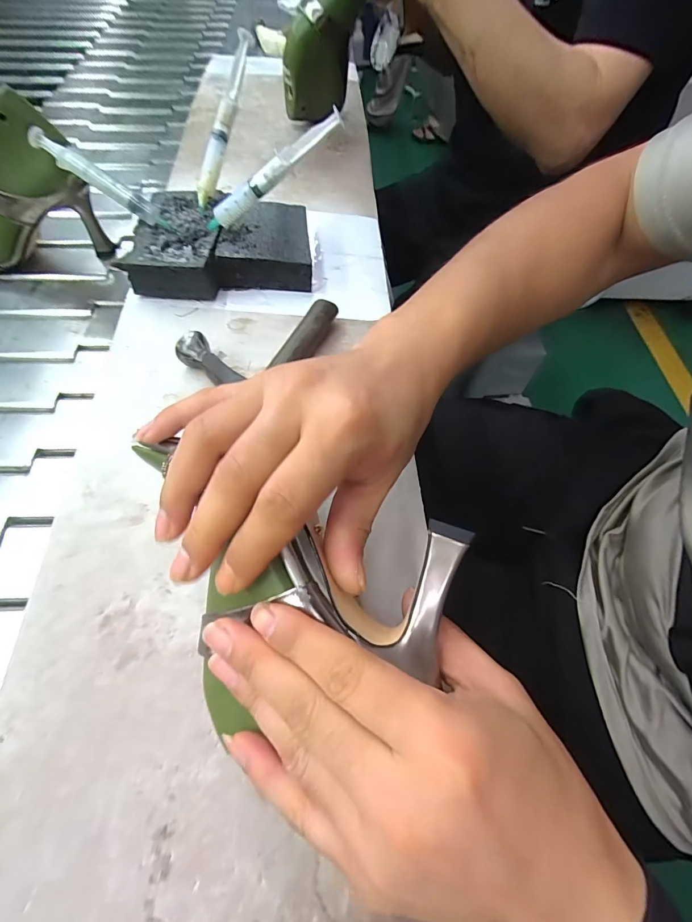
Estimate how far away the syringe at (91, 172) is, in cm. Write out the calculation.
Endpoints: (28, 134), (172, 226)
Real size ≈ 15.4 cm
Size in the image = √((172 - 28)² + (226 - 134)²) = 171 px
Focal length ≈ 390 px
Depth = focal length × real size / size in the image = 390 × 15.4 / 171 = 35.1 cm
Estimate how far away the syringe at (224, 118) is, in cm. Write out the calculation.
Endpoints: (248, 30), (201, 207)
Real size ≈ 17.6 cm
Size in the image = √((248 - 201)² + (207 - 30)²) = 183 px
Depth = focal length × real size / size in the image = 390 × 17.6 / 183 = 37.5 cm
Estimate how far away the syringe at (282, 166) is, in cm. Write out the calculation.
Endpoints: (210, 229), (339, 111)
Real size ≈ 15.0 cm
Size in the image = √((339 - 210)² + (229 - 111)²) = 175 px
Depth = focal length × real size / size in the image = 390 × 15.0 / 175 = 33.4 cm
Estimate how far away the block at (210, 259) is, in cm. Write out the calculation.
Endpoints: (110, 264), (312, 277)
Real size ≈ 19.9 cm
Size in the image = √((312 - 110)² + (277 - 264)²) = 202 px
Depth = focal length × real size / size in the image = 390 × 19.9 / 202 = 38.4 cm
